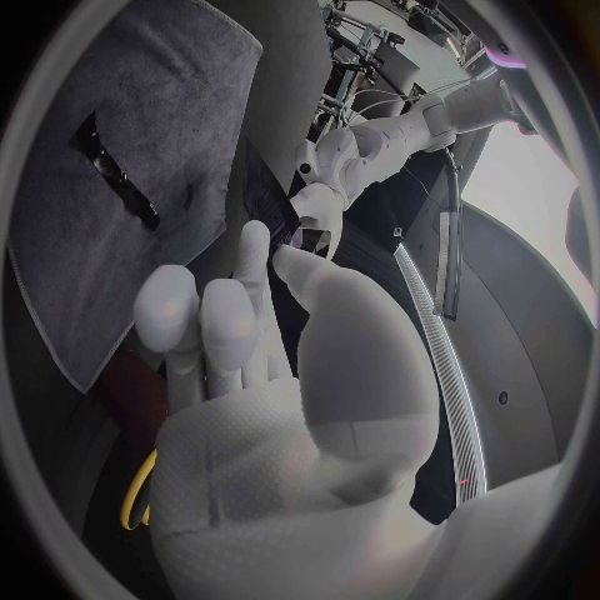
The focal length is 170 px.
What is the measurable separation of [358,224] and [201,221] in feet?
8.09

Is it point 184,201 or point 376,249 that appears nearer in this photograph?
point 184,201

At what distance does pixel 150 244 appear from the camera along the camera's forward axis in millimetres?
155

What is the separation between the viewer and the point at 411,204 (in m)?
2.05

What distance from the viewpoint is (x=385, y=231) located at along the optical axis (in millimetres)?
2277

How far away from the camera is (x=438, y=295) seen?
537 mm

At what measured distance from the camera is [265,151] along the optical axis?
1.087 feet

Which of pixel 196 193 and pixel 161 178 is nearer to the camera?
pixel 161 178

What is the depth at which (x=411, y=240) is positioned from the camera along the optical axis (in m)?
2.04

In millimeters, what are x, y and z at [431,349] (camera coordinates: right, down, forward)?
(1196, 352, 1161)

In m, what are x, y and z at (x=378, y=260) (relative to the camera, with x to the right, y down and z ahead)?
(0.998, -0.377, 1.869)

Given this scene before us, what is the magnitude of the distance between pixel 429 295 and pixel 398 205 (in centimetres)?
128.2

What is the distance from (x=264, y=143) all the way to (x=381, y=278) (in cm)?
164.1

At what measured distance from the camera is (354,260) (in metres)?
1.59

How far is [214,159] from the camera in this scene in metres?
0.20

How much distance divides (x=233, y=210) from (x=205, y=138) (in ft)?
0.55

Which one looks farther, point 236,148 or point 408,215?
point 408,215
